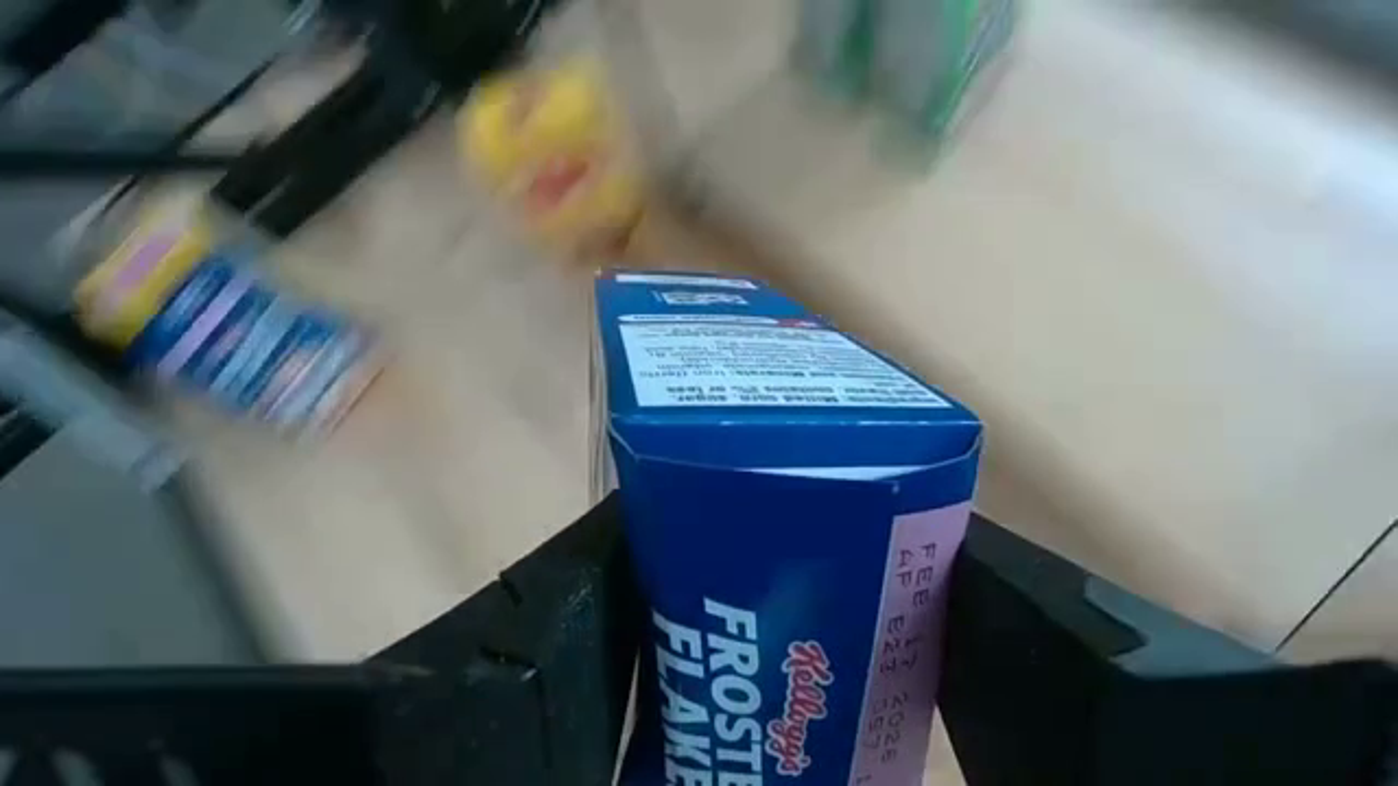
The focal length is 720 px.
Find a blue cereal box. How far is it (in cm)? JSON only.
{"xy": [789, 457], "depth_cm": 7.4}
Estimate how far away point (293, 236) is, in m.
0.56
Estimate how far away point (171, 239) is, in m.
0.40
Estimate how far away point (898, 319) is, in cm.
39.0
